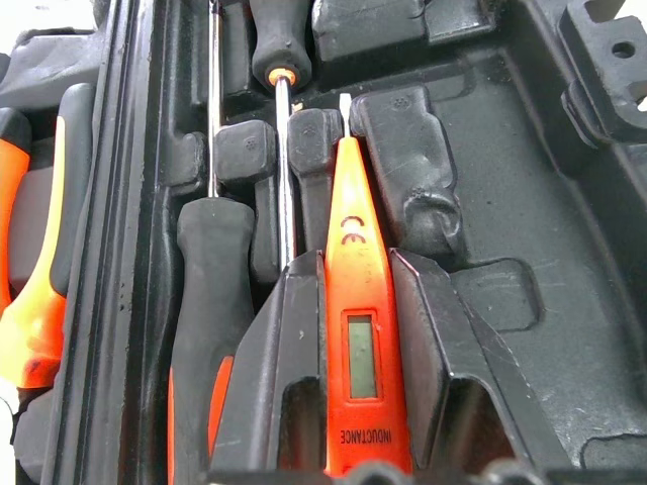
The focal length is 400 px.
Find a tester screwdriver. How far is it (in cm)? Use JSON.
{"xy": [356, 354], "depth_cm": 8.2}
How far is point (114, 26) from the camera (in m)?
0.15
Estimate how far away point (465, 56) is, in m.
0.13
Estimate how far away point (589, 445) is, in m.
0.09
